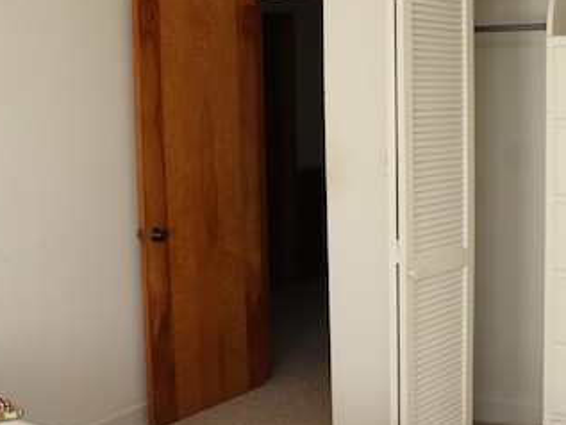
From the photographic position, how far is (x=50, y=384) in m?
3.74

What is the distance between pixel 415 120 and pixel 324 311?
317 centimetres

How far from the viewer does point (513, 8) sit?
3.79 m

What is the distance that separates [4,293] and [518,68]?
228cm

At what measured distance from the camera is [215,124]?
425 cm

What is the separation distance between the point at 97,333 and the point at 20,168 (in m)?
0.82

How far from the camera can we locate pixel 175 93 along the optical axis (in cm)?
405

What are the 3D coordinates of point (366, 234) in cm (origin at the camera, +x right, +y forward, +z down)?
(33, 359, 9)

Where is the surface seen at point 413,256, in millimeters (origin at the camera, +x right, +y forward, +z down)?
(451, 3117, 151)

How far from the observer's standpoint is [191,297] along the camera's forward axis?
4221mm

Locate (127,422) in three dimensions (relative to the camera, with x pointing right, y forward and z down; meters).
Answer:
(-0.68, 4.08, 0.92)

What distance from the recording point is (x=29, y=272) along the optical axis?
363 centimetres

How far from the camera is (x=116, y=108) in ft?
13.0

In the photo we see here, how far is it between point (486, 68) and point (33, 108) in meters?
1.90

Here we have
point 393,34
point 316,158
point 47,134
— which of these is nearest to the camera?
point 393,34

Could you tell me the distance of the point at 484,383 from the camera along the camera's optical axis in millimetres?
4105

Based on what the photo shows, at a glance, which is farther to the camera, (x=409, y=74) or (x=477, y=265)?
(x=477, y=265)

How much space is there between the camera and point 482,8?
384 cm

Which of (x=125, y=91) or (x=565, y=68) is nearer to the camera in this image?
(x=565, y=68)

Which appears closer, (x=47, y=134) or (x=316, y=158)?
(x=47, y=134)

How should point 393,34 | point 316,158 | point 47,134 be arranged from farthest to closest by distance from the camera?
point 316,158, point 47,134, point 393,34

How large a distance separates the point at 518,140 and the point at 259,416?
1.73 meters

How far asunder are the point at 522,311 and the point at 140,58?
2.01 m
